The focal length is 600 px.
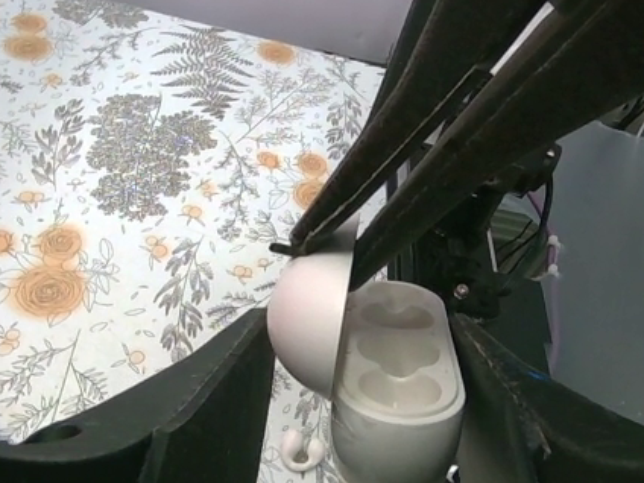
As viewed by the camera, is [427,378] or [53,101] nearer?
[427,378]

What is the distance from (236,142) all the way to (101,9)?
233 millimetres

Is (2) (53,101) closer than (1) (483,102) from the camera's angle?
No

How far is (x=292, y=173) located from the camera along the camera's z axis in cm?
53.3

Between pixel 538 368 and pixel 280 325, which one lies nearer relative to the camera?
pixel 280 325

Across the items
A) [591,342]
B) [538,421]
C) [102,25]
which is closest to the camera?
[538,421]

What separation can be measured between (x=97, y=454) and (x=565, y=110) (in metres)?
0.076

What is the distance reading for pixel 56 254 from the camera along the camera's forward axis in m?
0.427

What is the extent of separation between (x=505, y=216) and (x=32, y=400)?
1.373ft

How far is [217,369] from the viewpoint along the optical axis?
0.341 ft

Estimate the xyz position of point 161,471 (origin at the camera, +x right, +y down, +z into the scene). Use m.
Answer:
(-0.019, 0.027, 0.071)

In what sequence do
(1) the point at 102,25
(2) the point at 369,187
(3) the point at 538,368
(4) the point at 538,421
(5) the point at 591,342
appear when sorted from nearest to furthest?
1. (4) the point at 538,421
2. (2) the point at 369,187
3. (3) the point at 538,368
4. (5) the point at 591,342
5. (1) the point at 102,25

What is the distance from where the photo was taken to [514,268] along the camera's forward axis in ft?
1.684

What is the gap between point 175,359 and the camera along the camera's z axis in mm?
393

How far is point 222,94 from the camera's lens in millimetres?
586

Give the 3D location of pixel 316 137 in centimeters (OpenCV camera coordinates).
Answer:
(-0.4, -9.9, 57.5)

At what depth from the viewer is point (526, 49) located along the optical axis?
0.282 ft

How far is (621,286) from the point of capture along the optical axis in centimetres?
53.2

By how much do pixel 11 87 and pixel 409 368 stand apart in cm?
52.6

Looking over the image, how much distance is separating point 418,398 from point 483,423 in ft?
0.040

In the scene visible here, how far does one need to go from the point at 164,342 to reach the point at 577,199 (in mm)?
436

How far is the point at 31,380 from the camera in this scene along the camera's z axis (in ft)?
1.196

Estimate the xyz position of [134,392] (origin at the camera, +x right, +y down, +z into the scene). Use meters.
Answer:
(-0.029, 0.024, 0.095)
